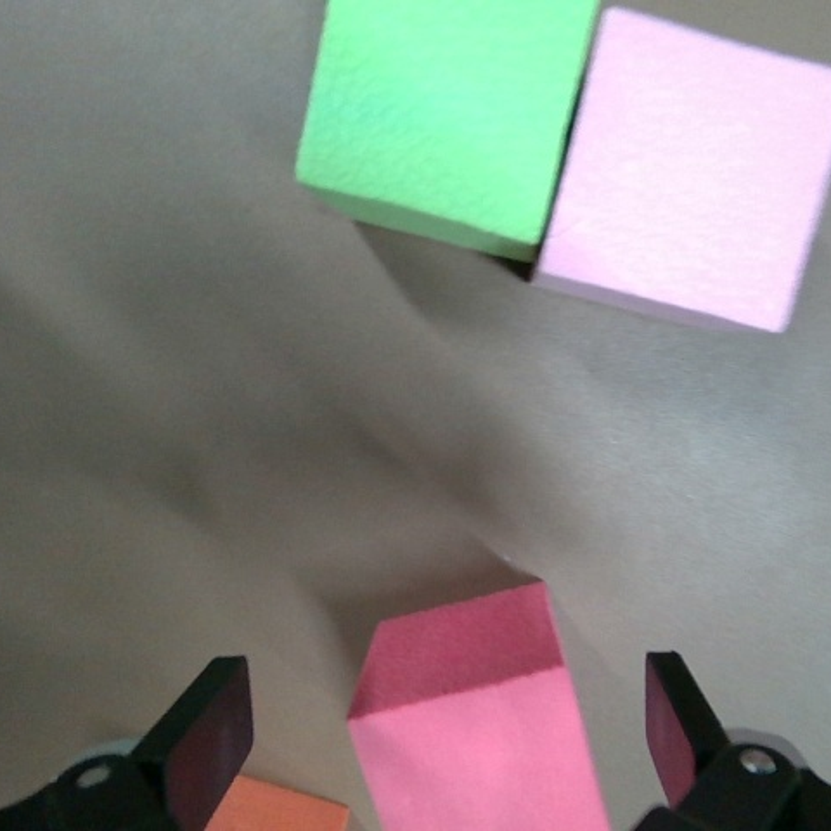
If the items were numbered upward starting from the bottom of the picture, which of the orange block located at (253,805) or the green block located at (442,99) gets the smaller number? The orange block
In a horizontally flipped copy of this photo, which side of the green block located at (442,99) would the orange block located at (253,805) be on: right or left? Right
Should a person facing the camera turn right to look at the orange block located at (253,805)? Yes
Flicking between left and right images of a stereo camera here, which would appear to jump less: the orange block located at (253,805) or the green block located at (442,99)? The orange block
